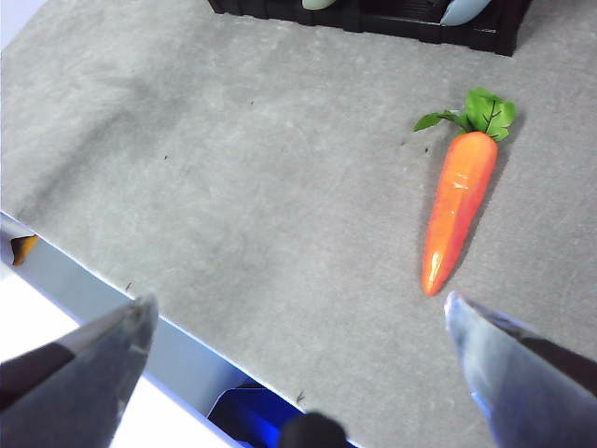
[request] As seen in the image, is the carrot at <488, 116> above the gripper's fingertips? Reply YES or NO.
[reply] YES.
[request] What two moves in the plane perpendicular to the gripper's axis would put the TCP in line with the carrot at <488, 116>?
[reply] Right by 6.1 in, up by 1.1 in.
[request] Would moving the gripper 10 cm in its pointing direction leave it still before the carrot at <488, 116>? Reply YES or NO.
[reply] YES.
